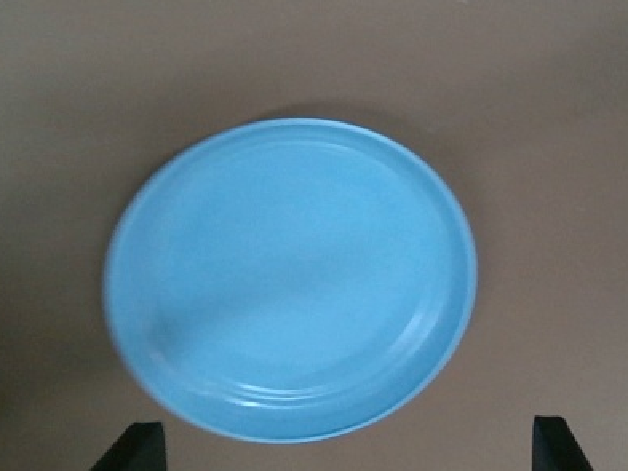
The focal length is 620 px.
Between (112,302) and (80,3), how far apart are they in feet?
0.492

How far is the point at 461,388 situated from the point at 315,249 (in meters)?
0.147

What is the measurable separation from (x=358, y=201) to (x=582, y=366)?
0.683 ft

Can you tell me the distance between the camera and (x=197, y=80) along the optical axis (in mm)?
322

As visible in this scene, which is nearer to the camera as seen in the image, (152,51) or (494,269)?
(152,51)

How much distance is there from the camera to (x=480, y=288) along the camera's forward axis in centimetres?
38.5

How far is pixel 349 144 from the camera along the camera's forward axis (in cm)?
32.8

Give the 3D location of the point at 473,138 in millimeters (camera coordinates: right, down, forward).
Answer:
(92, -56, 347)

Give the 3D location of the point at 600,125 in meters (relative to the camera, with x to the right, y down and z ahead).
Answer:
(0.172, -0.066, 0.350)

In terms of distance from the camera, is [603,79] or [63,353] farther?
[63,353]

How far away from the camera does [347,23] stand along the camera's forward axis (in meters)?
0.317

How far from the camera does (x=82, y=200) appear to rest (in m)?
0.342

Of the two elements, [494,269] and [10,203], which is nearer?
[10,203]

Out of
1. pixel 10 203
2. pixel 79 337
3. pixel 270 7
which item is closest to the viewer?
pixel 270 7

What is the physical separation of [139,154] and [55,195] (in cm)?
4.9

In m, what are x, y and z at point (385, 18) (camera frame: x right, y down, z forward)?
(0.038, -0.114, 0.317)

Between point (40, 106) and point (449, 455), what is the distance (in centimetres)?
33.8

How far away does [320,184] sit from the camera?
34.2 cm

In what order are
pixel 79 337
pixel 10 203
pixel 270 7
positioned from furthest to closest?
pixel 79 337 → pixel 10 203 → pixel 270 7

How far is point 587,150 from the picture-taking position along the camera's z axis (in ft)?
1.168

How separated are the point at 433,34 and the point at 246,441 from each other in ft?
0.909

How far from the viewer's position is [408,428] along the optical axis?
422 millimetres

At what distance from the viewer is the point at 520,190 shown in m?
0.362
